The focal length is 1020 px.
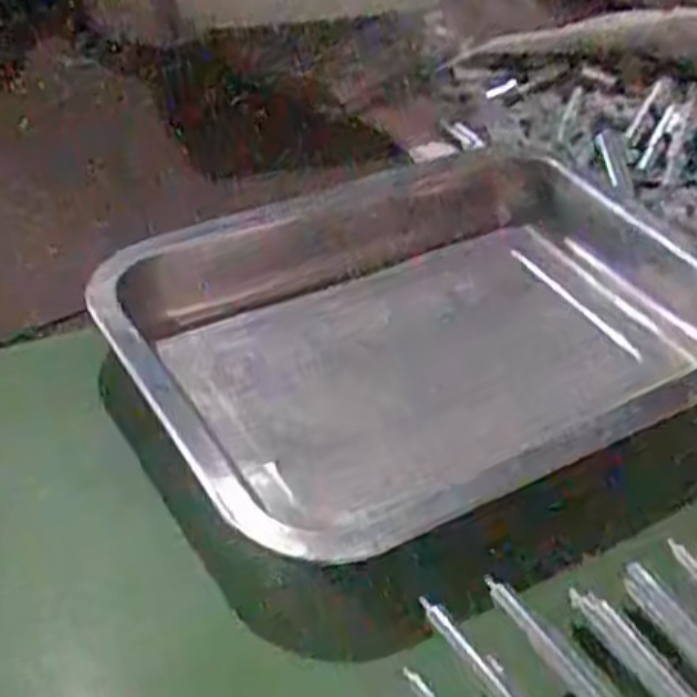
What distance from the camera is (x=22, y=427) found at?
433mm

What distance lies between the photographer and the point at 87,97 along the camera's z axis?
0.615 metres

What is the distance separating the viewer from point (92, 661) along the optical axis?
484 millimetres

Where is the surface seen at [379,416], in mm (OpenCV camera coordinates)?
(13, 28, 426)

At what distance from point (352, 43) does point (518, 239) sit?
0.543 ft

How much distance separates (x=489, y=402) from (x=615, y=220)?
11.9cm

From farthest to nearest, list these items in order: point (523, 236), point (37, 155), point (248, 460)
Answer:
point (37, 155), point (523, 236), point (248, 460)

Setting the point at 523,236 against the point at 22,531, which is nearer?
the point at 22,531

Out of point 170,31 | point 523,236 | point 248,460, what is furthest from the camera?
point 170,31

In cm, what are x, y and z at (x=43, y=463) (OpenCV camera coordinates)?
(-13.3, 5.0, 44.6)

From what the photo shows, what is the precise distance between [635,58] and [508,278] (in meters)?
0.160

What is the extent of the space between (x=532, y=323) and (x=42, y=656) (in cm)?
28.0

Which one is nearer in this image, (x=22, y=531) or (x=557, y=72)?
(x=22, y=531)

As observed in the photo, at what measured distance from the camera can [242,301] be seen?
46.3 cm

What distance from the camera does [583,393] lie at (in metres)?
0.459

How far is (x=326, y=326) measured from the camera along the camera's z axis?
17.94 inches

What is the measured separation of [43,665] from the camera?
481mm

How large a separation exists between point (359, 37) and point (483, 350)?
0.220 metres

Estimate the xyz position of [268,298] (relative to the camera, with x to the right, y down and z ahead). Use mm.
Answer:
(-37, -23, 469)

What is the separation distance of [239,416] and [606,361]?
0.172m

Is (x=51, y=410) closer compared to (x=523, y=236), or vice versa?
(x=51, y=410)

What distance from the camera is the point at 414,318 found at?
1.532ft

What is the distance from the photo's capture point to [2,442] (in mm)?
437
